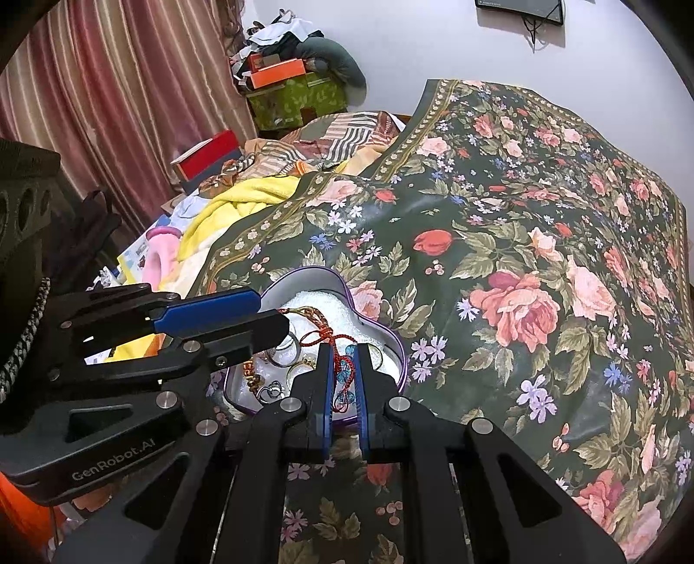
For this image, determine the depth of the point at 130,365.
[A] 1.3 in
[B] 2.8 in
B
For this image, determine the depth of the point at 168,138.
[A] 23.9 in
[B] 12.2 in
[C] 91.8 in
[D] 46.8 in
D
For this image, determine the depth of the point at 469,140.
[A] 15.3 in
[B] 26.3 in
A
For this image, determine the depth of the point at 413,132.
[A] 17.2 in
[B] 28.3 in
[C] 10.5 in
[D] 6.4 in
A
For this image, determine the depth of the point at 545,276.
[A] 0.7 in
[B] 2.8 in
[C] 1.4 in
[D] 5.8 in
D
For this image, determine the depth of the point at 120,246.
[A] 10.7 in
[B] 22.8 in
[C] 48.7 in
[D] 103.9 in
C
